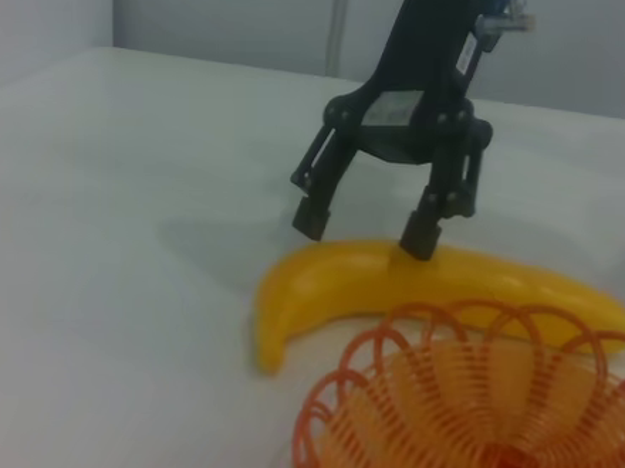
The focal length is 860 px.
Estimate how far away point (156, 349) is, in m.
0.392
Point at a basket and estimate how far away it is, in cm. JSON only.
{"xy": [490, 436], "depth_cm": 32.6}
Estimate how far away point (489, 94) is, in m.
0.838
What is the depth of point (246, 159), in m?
0.619
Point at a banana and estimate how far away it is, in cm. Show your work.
Pixel: (419, 280)
Endpoints: (253, 312), (581, 282)
Span in pixels = √((581 − 253)² + (312 − 282)²) = 329 px
True span ≈ 16.1 cm
Distance from the camera = focal length × true span / span in pixels = 860 × 16.1 / 329 = 42.1 cm
